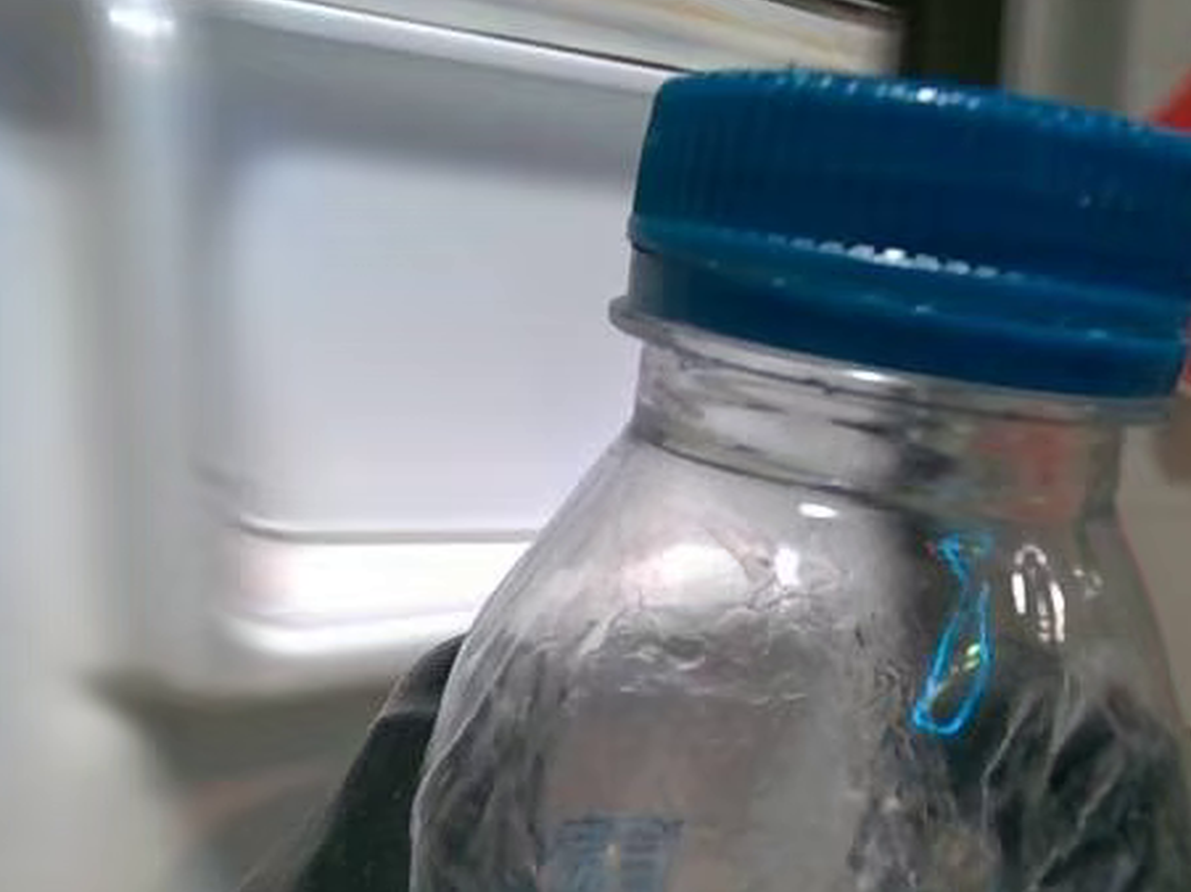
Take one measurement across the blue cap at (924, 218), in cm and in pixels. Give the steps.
Real size ≈ 1.5 cm
Edges: (900, 369), (947, 85)
Apparent size = √((947 − 900)² + (369 − 85)²) = 288 px
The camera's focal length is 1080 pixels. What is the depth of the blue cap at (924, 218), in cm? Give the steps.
Distance from the camera = focal length × real size / apparent size = 1080 × 1.5 / 288 = 5.6 cm
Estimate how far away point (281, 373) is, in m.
0.26
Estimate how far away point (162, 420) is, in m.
0.24
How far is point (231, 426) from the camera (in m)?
0.25
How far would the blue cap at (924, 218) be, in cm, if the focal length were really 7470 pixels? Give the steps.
Distance from the camera = focal length × real size / apparent size = 7470 × 1.5 / 288 = 38.9 cm
